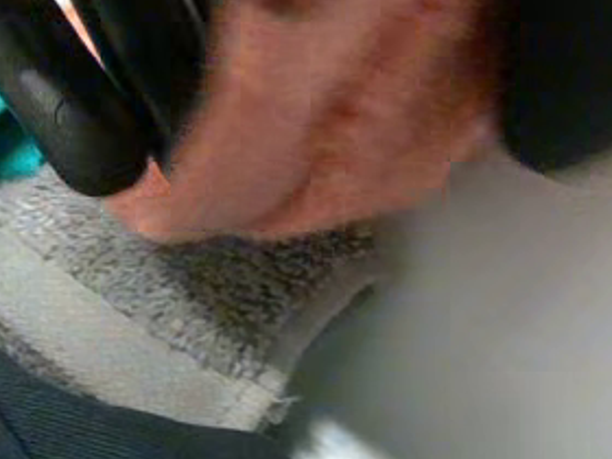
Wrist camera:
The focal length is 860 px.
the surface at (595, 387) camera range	0.12 metres
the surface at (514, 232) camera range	0.14 metres
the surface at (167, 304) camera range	0.16 metres
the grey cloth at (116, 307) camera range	0.17 metres
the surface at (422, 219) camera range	0.15 metres
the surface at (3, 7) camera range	0.12 metres
